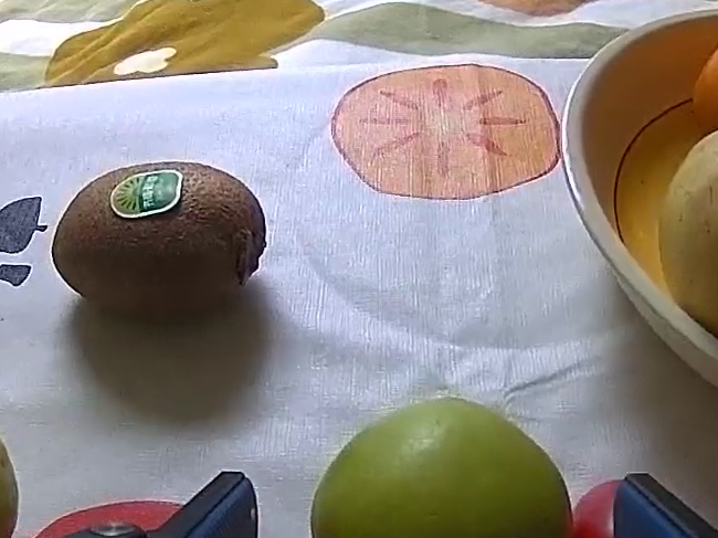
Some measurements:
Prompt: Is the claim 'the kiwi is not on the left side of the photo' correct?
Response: No

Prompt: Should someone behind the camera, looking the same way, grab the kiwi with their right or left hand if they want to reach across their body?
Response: Right

